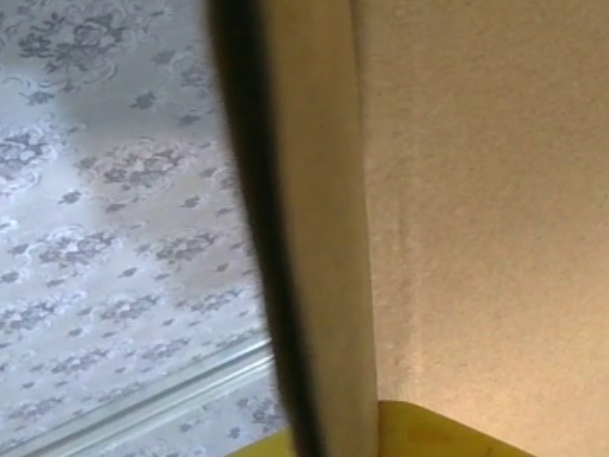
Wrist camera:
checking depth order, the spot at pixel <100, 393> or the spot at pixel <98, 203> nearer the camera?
Should be the spot at pixel <98, 203>.

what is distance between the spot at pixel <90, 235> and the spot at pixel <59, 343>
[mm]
My estimate is 153 mm.

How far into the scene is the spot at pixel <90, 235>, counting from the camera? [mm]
It's about 460 mm away.

